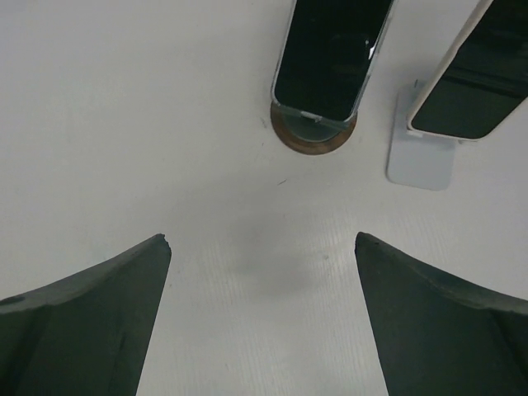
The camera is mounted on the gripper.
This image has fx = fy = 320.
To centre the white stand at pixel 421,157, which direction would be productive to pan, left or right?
right
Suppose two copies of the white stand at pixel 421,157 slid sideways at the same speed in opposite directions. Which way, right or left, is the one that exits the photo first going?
right
